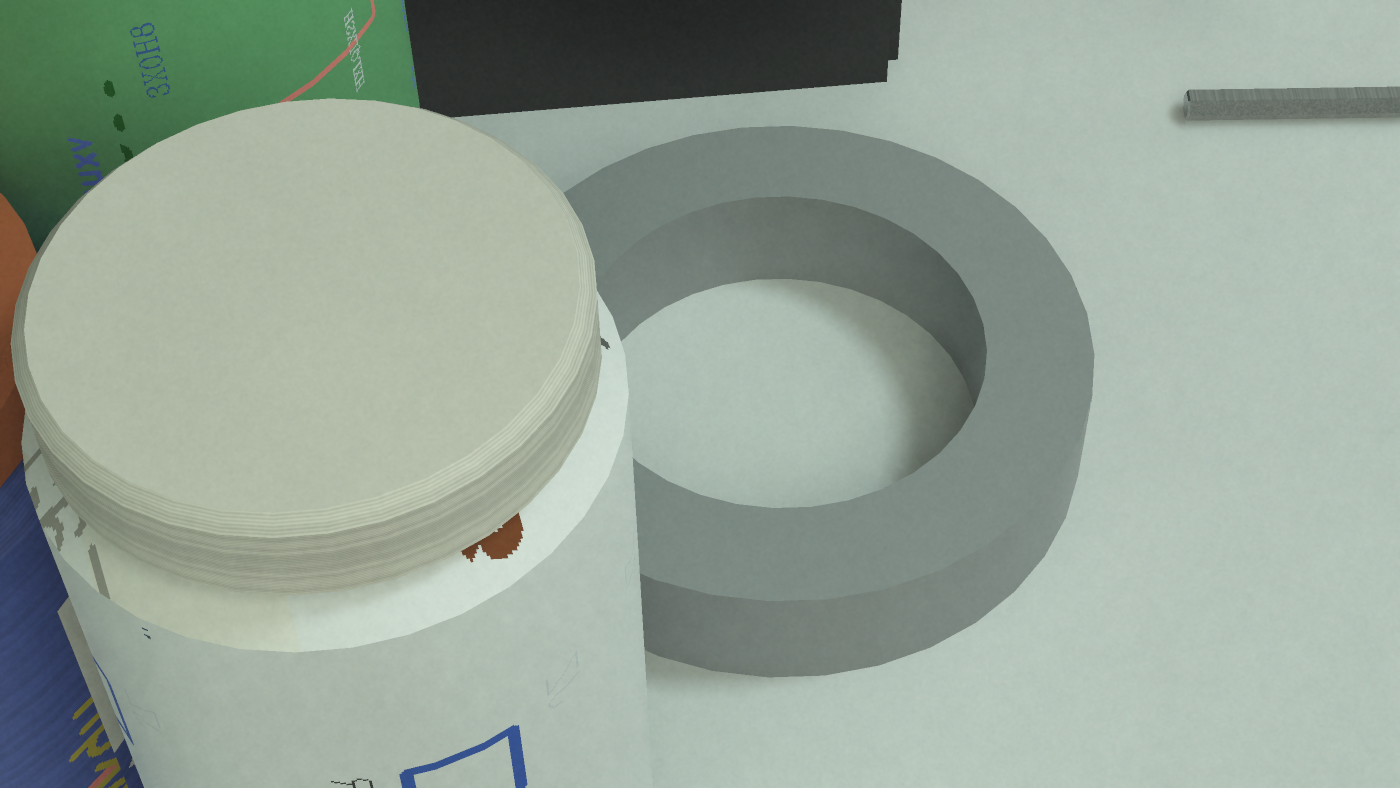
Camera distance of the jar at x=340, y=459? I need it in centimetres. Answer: Depth: 26.0 centimeters.
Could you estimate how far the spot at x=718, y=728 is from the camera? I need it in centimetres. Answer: 41.3 centimeters, roughly.
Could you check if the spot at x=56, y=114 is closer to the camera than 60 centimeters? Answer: yes
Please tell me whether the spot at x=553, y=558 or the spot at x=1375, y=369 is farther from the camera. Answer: It would be the spot at x=1375, y=369.
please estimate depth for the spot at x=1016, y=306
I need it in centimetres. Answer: The camera is 44.2 centimeters from the spot at x=1016, y=306.
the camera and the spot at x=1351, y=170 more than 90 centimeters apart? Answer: no
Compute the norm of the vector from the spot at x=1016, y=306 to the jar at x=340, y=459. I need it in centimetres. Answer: My estimate is 20.9 centimeters.
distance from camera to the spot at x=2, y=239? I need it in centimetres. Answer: About 31.8 centimeters.
